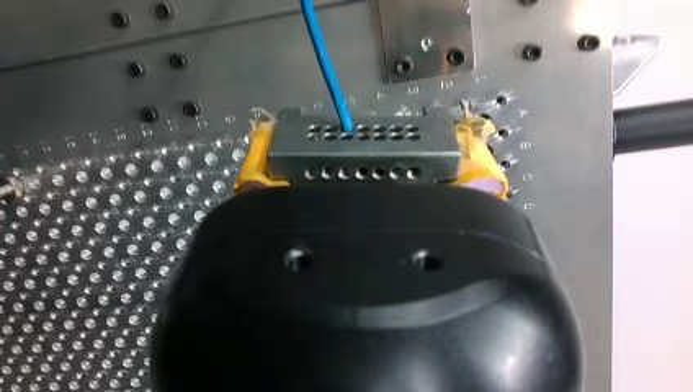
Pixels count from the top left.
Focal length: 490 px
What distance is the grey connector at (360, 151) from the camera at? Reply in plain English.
That's 11.9 cm.
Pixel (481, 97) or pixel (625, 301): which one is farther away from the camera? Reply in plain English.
I think pixel (625, 301).
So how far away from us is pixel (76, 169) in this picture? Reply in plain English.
Roughly 35.3 cm from the viewpoint.
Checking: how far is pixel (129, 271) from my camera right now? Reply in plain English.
Approximately 37.7 cm.
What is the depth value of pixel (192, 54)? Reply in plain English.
About 31.2 cm.
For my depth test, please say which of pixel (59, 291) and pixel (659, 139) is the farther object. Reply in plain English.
Pixel (59, 291) is farther.
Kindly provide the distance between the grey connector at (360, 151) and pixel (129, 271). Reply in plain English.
I get 31.6 cm.
